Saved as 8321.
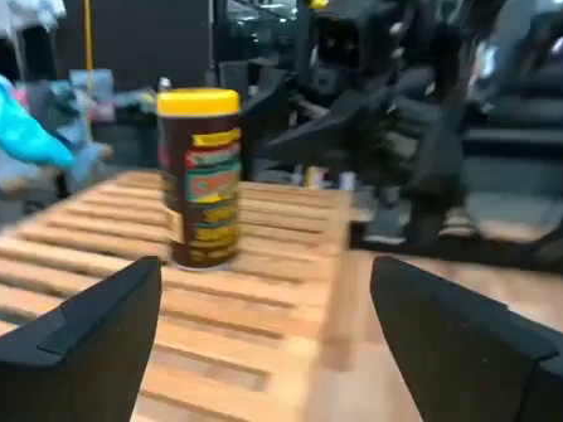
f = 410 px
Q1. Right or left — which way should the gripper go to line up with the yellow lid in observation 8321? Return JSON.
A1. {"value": "left"}

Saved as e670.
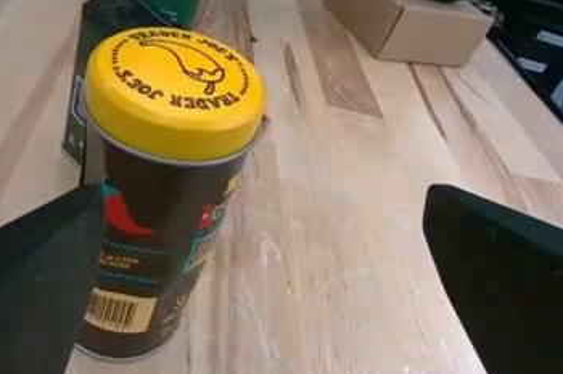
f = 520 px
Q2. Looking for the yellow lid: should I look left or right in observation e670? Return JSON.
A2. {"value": "left"}

